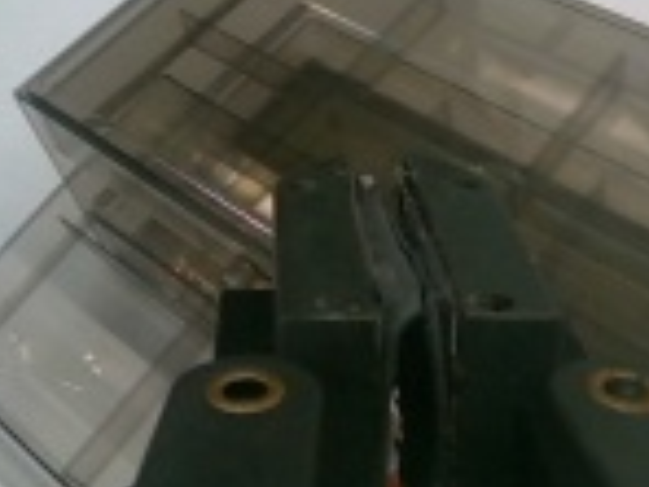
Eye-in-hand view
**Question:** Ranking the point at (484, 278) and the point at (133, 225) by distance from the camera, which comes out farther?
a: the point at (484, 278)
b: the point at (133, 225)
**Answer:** b

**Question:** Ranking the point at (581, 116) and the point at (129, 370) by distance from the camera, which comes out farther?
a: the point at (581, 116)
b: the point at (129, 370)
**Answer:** b

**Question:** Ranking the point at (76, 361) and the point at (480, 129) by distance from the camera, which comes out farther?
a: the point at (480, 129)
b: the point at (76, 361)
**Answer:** b

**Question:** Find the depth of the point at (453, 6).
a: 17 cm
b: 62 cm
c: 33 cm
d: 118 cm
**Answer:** c

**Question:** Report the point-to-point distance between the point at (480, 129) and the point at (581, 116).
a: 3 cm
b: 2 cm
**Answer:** a

